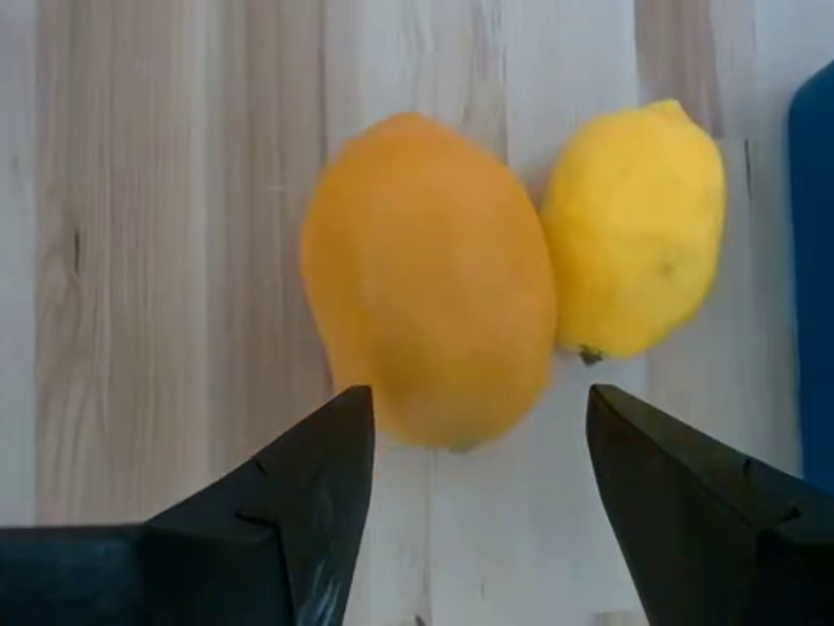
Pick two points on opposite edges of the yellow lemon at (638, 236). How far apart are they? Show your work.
Physical span ≈ 5.9 cm
Opposite edges: (621, 111), (654, 344)
Apparent span = √((654 − 621)² + (344 − 111)²) = 235 px
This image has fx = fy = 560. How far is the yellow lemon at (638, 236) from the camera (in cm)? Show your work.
Distance = focal length × physical span / apparent span = 560 × 5.9 / 235 = 14.1 cm
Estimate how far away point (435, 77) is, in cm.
16.9
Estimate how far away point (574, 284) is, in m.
0.13
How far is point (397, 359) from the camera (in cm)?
11.8
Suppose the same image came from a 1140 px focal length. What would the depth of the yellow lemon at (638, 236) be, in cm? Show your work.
Distance = focal length × physical span / apparent span = 1140 × 5.9 / 235 = 28.6 cm
